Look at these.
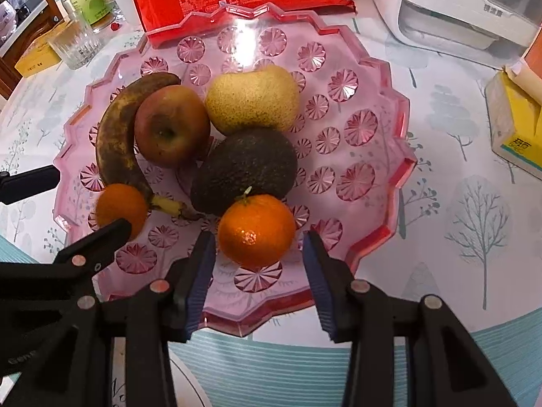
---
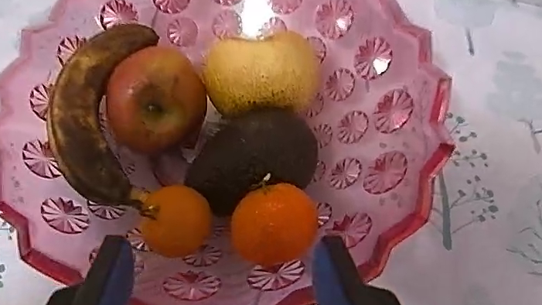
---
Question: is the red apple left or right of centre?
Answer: left

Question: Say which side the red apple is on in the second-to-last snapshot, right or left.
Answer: left

